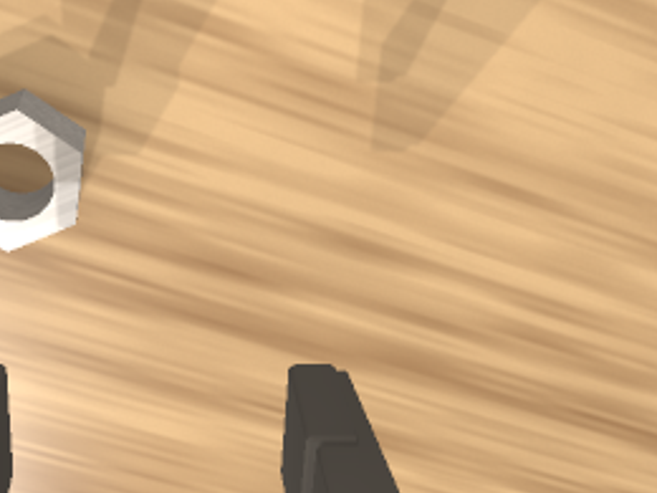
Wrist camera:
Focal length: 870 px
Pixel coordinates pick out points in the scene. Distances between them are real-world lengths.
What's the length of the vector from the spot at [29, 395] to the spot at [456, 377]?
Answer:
0.099 meters
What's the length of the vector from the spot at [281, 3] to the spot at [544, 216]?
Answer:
0.075 meters
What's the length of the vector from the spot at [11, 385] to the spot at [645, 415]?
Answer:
0.151 meters
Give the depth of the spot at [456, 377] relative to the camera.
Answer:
0.216 meters
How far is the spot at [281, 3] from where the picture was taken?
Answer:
0.166 meters
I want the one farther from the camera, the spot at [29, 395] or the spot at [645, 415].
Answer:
The spot at [645, 415]
